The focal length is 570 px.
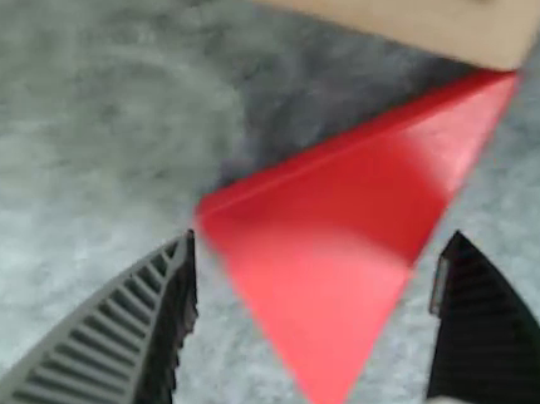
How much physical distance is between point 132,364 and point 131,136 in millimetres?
51

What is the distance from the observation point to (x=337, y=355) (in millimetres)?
135

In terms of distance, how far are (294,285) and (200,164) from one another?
0.034 m

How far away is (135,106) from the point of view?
0.385 feet

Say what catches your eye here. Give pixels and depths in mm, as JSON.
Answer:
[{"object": "red triangle", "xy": [353, 241], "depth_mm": 121}]

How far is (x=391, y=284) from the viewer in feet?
0.411

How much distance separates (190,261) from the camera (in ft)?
0.380

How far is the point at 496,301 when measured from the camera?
10.2cm

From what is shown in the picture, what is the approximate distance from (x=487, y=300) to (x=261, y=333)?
0.198ft

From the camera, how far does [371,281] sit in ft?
0.411

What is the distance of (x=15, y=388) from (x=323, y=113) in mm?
74

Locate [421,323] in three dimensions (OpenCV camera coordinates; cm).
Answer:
(3.7, 2.9, 14.0)

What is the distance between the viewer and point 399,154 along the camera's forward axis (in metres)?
0.111

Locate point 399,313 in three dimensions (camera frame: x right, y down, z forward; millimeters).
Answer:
(31, 27, 139)

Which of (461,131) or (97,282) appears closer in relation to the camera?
(461,131)

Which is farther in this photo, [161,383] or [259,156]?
[259,156]

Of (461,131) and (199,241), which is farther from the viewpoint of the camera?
(199,241)

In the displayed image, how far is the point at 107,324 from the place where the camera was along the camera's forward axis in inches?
3.76
